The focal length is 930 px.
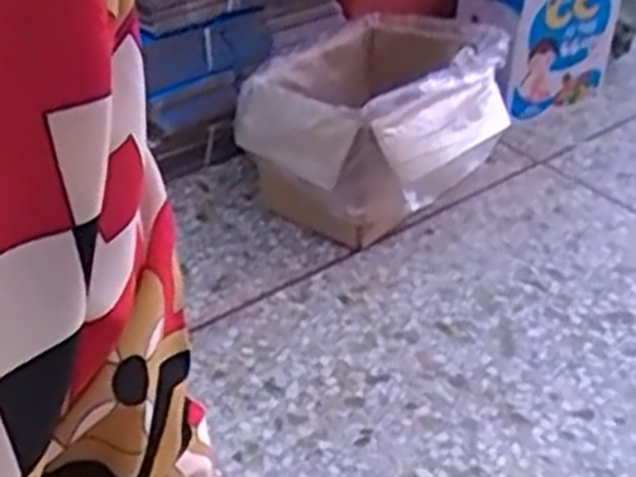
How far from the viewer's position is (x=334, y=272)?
171.7 cm

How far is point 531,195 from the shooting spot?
1924mm

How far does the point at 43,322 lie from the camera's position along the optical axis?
23.6 cm

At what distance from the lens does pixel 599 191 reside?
1.928m

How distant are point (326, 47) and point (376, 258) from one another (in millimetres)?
428

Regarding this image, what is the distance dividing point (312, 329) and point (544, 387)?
388mm

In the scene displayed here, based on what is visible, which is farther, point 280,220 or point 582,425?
point 280,220

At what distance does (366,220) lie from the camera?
1.662 m

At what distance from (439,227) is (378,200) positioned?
224 millimetres

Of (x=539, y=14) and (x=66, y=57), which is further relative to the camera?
(x=539, y=14)

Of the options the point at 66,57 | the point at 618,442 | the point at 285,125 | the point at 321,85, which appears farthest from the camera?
the point at 321,85

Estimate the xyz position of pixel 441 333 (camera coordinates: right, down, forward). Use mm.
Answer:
(212, 162, 1597)

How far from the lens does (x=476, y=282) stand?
1.686 meters

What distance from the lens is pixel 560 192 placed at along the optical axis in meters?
1.921

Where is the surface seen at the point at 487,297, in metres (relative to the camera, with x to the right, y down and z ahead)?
(0.303, 0.106, 1.665)

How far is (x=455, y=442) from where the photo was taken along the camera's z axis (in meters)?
1.401

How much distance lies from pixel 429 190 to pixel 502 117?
0.752ft

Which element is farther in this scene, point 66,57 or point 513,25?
point 513,25

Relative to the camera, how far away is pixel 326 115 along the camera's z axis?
1601 millimetres

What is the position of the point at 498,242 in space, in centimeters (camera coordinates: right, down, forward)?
(34.2, 0.7, 176.5)

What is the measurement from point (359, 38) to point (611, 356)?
0.778 metres

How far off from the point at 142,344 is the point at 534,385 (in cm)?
124.8

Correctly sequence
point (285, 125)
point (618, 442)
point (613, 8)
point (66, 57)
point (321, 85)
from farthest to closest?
point (613, 8) > point (321, 85) > point (285, 125) > point (618, 442) > point (66, 57)
